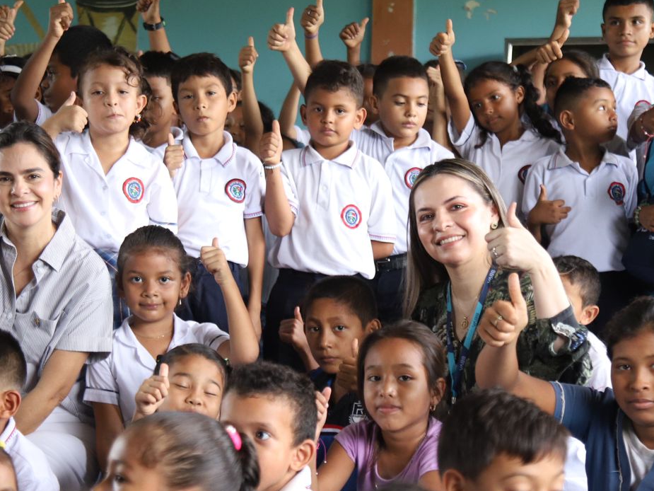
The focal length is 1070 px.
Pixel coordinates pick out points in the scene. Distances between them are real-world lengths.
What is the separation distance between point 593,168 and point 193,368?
6.13 feet

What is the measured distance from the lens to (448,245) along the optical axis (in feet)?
8.97

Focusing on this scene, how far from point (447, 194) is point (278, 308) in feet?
4.04

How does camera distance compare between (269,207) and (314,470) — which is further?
(269,207)

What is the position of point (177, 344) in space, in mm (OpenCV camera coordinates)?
(-434, 289, 3101)

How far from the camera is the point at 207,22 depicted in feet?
24.9

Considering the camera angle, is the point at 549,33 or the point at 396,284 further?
the point at 549,33

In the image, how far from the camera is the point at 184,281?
3192 millimetres

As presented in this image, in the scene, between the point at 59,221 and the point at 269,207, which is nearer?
the point at 59,221

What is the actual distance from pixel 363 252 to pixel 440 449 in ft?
5.92

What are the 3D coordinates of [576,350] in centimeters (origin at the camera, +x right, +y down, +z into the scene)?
(60, 25, 260)

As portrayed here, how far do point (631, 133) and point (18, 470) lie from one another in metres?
2.68

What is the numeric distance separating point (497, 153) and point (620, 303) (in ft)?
2.48

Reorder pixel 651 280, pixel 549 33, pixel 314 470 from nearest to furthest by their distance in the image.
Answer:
pixel 314 470
pixel 651 280
pixel 549 33

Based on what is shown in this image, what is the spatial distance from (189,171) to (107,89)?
523 mm

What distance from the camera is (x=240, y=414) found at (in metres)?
2.27

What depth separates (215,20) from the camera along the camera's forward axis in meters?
7.57

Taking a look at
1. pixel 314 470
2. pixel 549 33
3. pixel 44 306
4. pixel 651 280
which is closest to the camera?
pixel 314 470

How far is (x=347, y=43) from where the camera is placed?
4906 mm

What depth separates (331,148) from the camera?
154 inches

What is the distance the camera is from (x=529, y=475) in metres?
1.93

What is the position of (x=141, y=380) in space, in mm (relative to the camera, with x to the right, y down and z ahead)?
(-526, 383, 3011)

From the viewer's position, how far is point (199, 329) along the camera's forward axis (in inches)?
127
